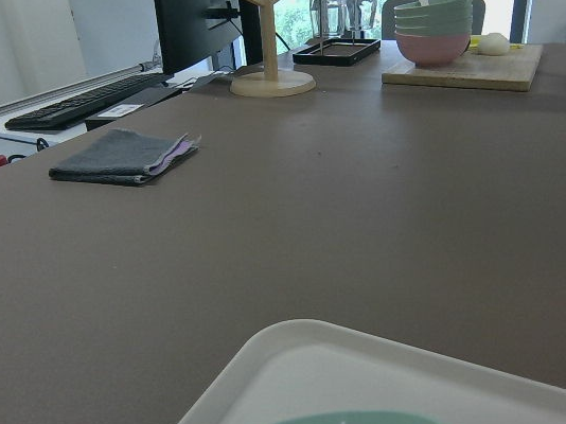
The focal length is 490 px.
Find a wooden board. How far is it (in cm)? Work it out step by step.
Position in the image: (510, 71)
Edge pixels: (390, 67), (535, 67)
Size in the image = 535 - 390 = 145 px
Physical size ~ 24.4 cm
Distance from the camera = focal length * physical size / size in the image = 490 * 24.4 / 145 = 82.5 cm
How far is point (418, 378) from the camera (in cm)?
25.8
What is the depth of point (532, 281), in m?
0.33
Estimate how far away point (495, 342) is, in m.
0.28
